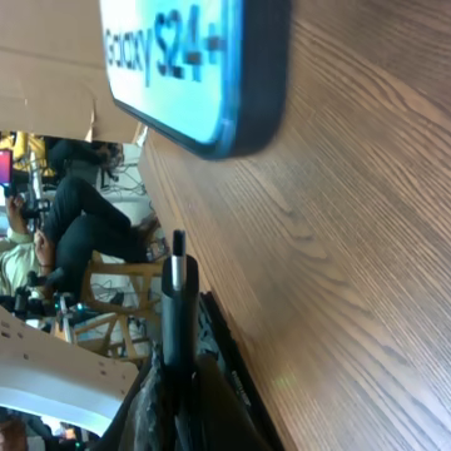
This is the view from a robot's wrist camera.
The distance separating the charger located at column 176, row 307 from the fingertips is 22 mm.
